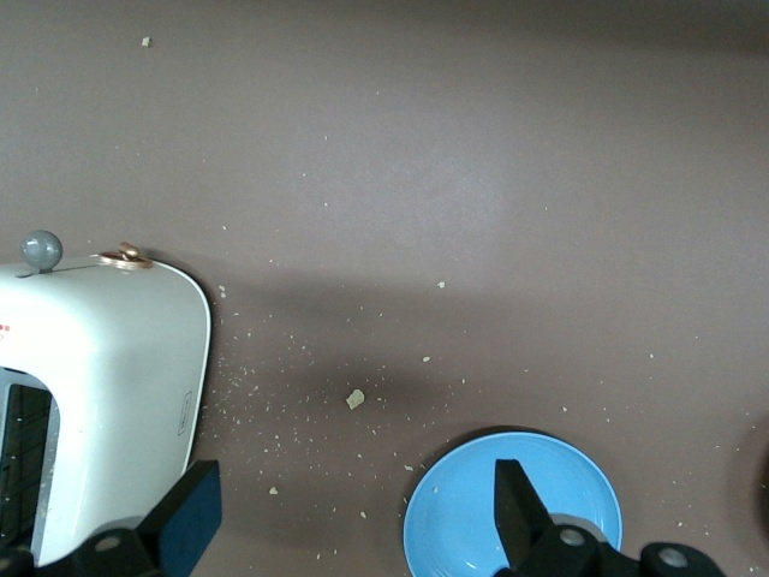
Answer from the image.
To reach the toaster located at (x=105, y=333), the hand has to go left.
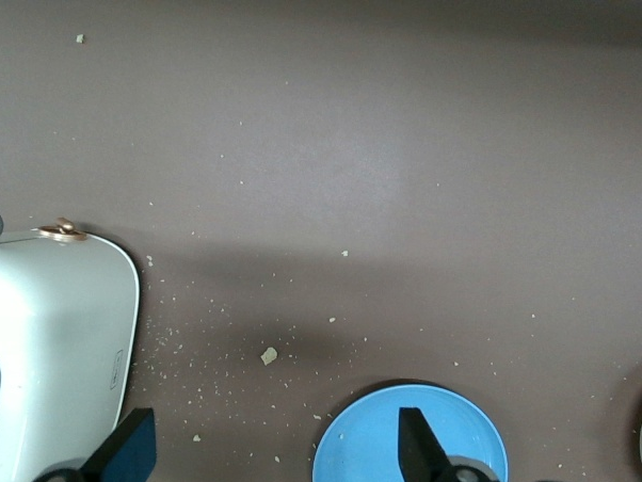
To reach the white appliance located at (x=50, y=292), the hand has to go left.
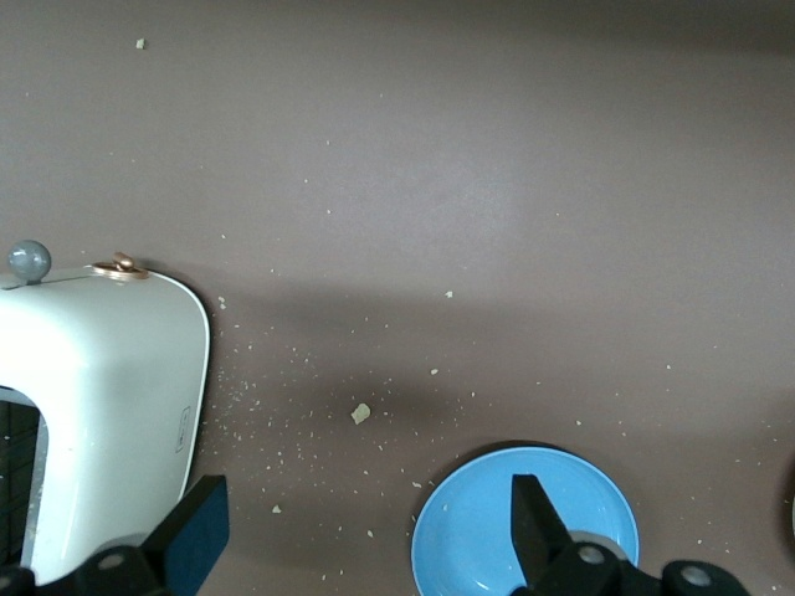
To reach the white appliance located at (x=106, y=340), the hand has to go left.
